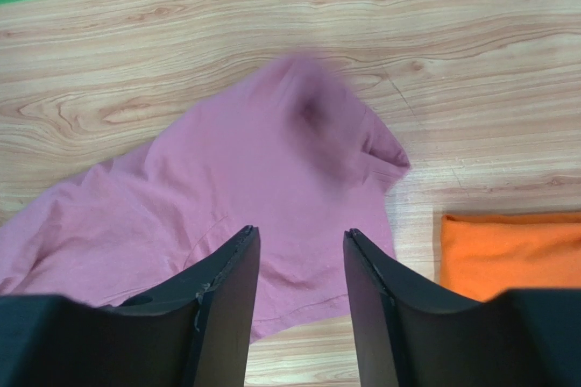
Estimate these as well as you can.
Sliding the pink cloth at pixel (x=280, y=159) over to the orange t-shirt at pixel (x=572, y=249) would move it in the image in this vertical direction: down.
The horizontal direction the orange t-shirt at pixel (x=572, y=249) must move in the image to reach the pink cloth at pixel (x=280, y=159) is left.
